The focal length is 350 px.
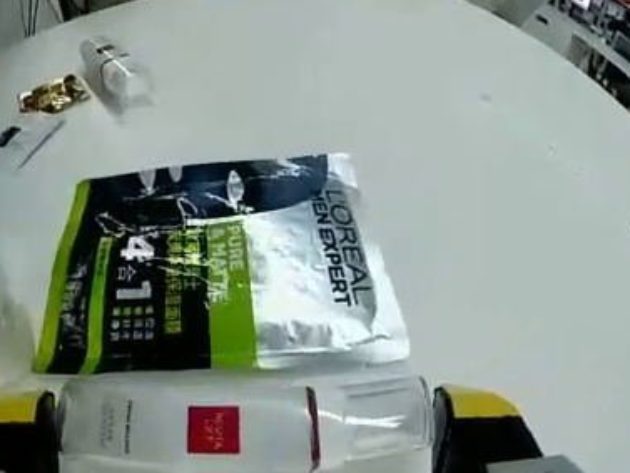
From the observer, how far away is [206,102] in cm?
23.1

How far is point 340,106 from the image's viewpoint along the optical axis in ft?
0.815

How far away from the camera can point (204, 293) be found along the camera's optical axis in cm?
13.9

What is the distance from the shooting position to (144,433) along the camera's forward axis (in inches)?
3.19

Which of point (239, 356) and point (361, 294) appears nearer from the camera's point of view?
point (239, 356)

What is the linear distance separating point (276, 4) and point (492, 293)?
44.1 cm

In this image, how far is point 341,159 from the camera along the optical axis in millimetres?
202

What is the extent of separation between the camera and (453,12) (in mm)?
555

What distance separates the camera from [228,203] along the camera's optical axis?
170 millimetres

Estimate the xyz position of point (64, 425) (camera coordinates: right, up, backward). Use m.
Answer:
(-0.072, -0.058, -0.075)

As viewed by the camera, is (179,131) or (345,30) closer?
(179,131)

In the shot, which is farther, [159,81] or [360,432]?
[159,81]

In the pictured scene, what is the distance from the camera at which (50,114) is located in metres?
0.209

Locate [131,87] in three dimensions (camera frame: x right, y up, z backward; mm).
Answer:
(-127, 109, -212)

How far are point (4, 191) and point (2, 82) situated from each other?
0.217 meters

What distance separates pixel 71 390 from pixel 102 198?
4.53 inches

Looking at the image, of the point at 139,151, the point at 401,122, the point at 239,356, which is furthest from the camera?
the point at 401,122

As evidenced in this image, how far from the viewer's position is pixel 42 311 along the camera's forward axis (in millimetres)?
121

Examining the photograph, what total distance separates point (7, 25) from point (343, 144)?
1.831 metres

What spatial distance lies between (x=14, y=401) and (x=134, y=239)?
0.097 metres

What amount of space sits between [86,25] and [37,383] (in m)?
0.468

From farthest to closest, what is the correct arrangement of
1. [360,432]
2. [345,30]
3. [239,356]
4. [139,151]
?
[345,30], [139,151], [239,356], [360,432]

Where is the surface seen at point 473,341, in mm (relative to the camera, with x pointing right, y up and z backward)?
(76, -48, -149)
